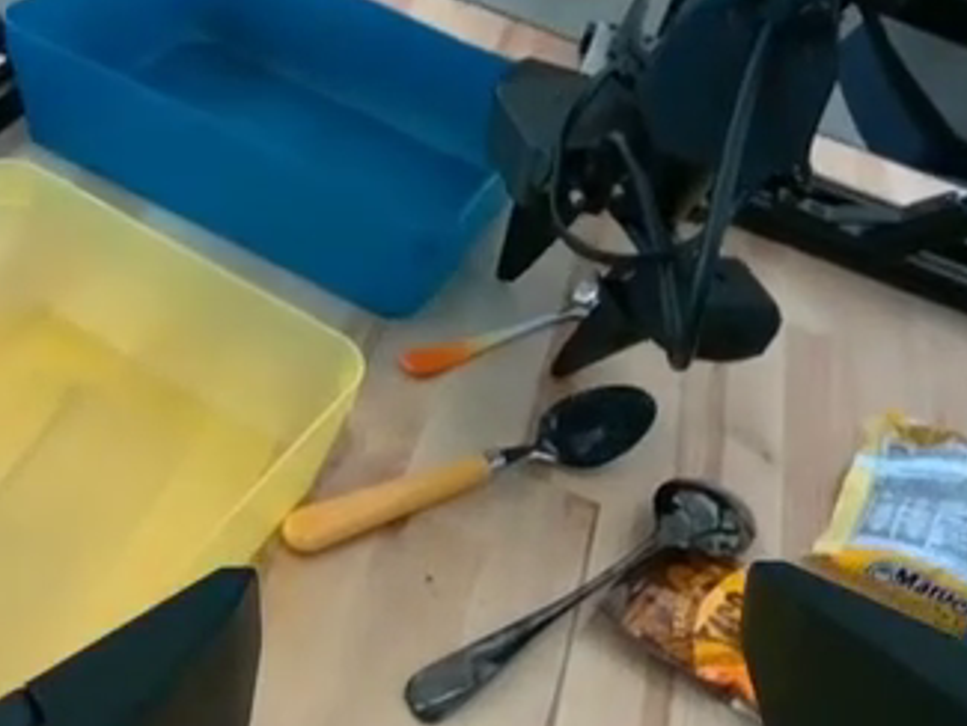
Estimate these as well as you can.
Depth-wise, along the approach, the yellow bin at (4, 394) lies in front of the fingers by 28.6cm.
The gripper's remaining advance to be level with the spoon at (599, 421) is 33.0cm.
The TCP must translate sideways to align with the yellow bin at (4, 394), by 18.4cm left.
